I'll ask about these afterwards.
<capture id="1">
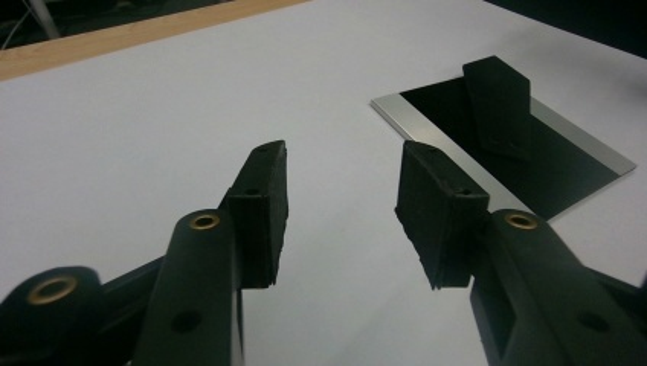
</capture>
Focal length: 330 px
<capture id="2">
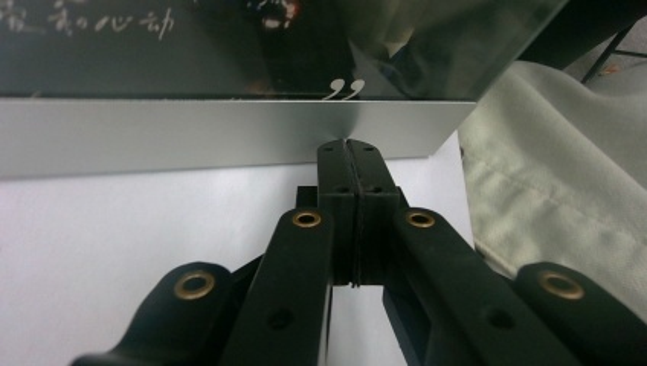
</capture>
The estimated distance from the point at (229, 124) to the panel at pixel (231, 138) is 6 mm.
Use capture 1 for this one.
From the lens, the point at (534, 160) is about 268 mm away.
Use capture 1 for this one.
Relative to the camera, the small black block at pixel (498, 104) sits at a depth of 298 mm.
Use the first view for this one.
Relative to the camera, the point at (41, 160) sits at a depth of 208 mm.
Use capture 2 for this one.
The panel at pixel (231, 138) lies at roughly 94 mm from the camera.
